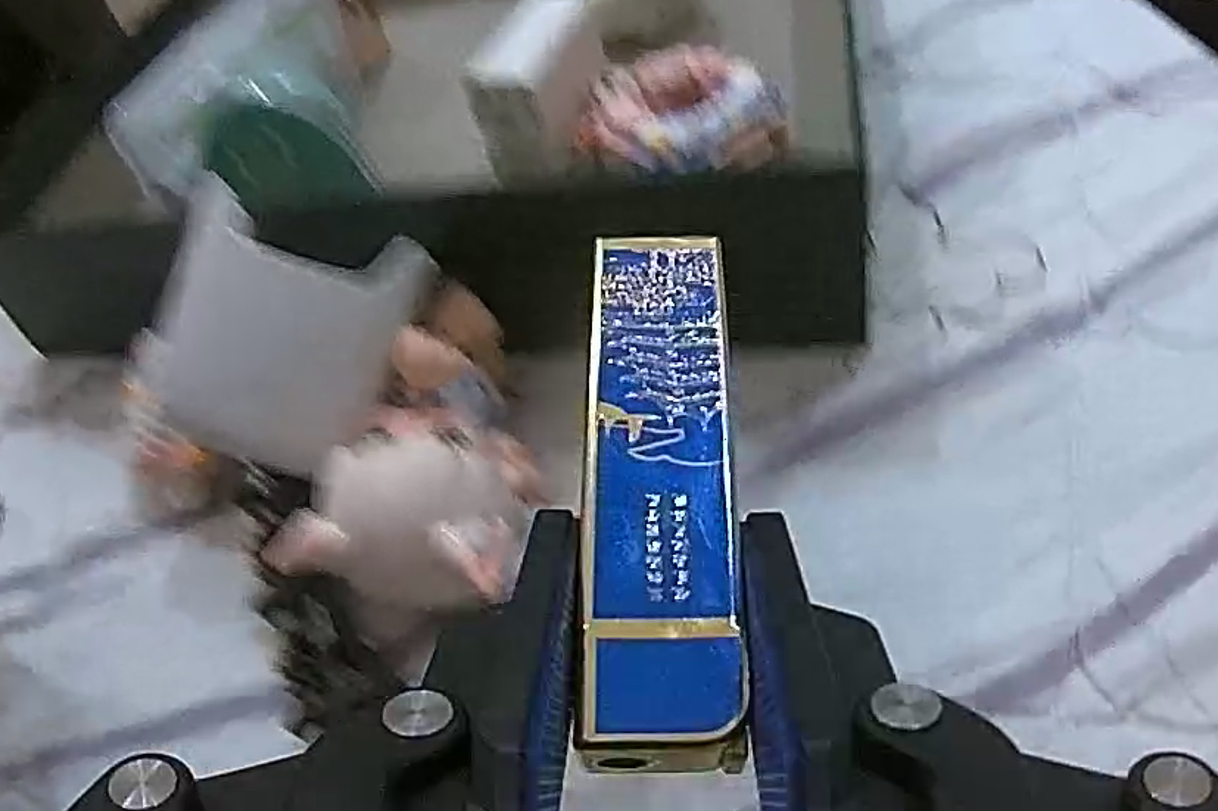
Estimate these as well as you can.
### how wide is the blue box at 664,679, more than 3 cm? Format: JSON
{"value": false}

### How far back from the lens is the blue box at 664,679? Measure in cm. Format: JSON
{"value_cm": 9}

